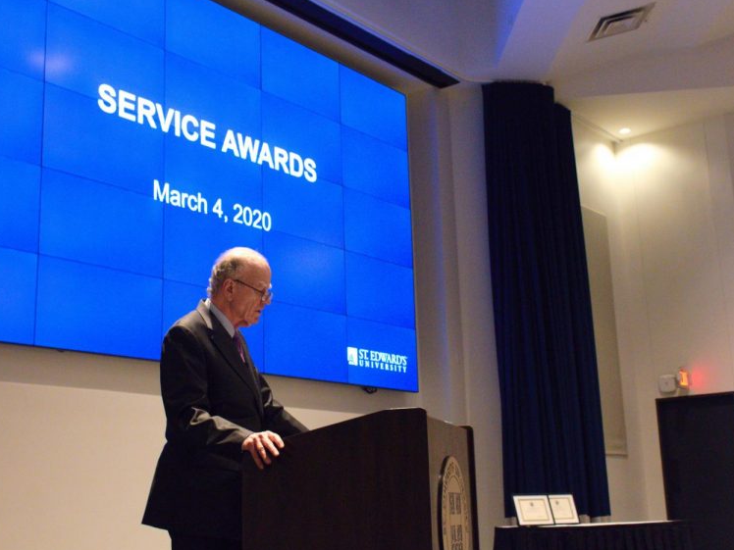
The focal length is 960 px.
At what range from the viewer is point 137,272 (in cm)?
435

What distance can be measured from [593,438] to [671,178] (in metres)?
2.48

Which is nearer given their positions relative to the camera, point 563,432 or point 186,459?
point 186,459

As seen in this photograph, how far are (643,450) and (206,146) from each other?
14.9ft

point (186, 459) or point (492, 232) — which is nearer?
point (186, 459)

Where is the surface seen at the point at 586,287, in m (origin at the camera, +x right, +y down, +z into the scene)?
(1.56, 0.09, 6.91)

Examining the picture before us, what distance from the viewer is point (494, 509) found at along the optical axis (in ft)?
20.3

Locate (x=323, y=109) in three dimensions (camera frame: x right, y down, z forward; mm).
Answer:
(-259, -983, 5705)

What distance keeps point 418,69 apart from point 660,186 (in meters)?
2.60

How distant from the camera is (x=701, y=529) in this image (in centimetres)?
721

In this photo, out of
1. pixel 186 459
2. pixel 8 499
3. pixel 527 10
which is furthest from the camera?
pixel 527 10

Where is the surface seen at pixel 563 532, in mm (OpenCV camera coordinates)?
(959, 1259, 4729)

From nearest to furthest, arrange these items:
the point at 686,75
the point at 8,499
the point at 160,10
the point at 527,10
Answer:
the point at 8,499 → the point at 160,10 → the point at 527,10 → the point at 686,75

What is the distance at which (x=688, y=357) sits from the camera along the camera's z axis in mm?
7537

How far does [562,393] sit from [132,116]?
3427 mm

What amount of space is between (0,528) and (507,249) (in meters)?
3.83

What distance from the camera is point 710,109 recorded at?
7.55 meters

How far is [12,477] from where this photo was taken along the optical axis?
3783 millimetres

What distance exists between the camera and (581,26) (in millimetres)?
6456

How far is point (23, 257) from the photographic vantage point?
3880 mm

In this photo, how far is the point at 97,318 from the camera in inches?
162

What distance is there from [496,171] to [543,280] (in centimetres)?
82
